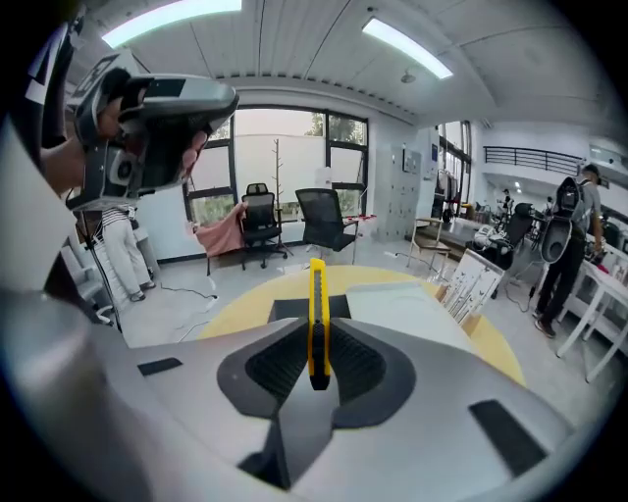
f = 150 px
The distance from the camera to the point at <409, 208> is 2.74 m.
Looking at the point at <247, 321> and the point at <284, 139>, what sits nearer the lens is the point at <247, 321>.
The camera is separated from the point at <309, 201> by 1.39 m.
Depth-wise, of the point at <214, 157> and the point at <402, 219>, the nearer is the point at <214, 157>.
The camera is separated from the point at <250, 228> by 2.35 m.
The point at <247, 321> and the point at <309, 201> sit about 1.29 m from each other.
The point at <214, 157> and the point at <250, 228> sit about 1.48 m from each other.
